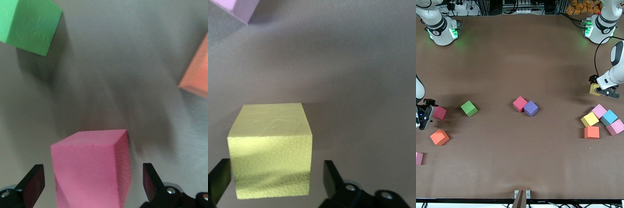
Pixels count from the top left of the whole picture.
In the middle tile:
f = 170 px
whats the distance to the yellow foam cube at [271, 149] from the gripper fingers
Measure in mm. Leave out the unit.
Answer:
54
